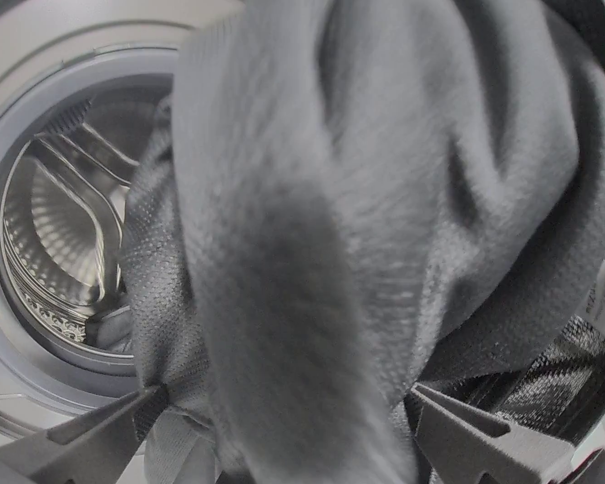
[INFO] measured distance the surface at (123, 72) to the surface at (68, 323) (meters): 0.434
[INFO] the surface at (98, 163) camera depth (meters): 0.286
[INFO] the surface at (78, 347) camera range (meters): 0.167
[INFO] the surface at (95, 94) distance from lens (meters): 0.099
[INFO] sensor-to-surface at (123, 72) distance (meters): 0.098
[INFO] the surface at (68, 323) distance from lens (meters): 0.279
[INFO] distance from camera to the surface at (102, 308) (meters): 0.351
